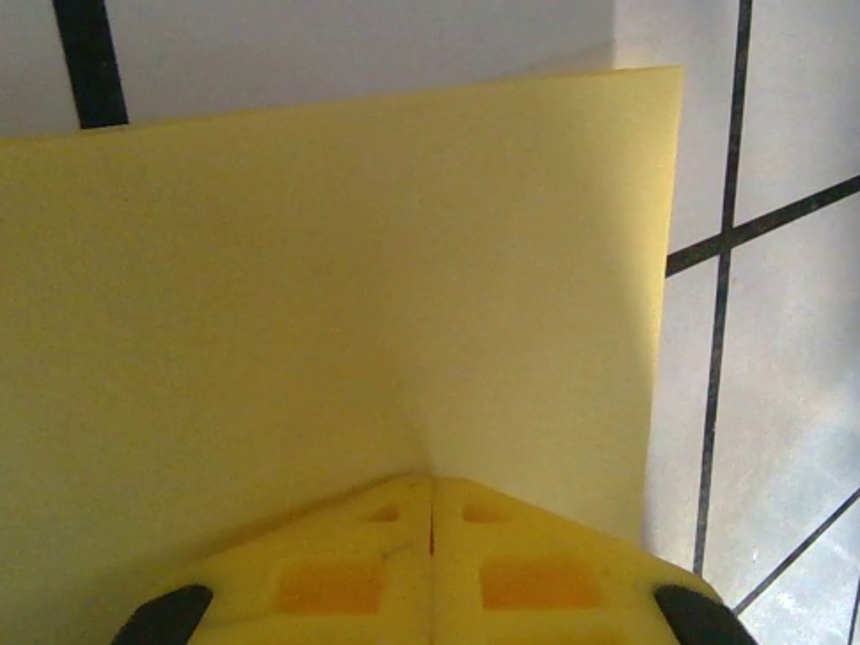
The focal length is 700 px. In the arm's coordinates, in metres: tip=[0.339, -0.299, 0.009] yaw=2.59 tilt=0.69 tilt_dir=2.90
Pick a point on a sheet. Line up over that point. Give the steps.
Sheet: at (295, 305)
Where the gripper would land: (425, 510)
Gap right in the image ~ -0.018 m
Gap up in the image ~ 0.033 m
Image right, in the arm's axes = (cos(yaw), sin(yaw)) = (cos(2.59), sin(2.59)) = (-0.852, 0.524)
Image up, in the arm's axes = (-sin(yaw), cos(yaw)) = (-0.524, -0.852)
Move = gap right * image right + gap up * image up = -0.018 * (-0.852, 0.524) + 0.033 * (-0.524, -0.852) = (-0.002, -0.038) m
Goal = tip + move = (0.339, -0.299) + (-0.002, -0.038) = (0.337, -0.337) m
Length of the move = sqrt((-0.002)**2 + (-0.038)**2) = 0.038 m
Already lined up (within 0.02 m)? 0.038 >= 0.02, so no
